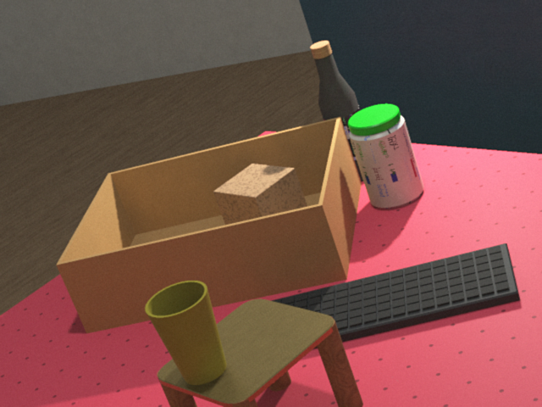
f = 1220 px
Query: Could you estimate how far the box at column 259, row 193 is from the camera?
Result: approx. 1.82 m
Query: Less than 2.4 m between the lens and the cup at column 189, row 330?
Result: yes
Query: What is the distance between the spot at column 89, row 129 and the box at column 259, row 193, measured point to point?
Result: approx. 4.01 m
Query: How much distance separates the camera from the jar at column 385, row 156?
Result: approx. 1.81 m
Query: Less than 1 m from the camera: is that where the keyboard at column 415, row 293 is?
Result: no
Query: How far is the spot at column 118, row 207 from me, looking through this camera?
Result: approx. 2.01 m
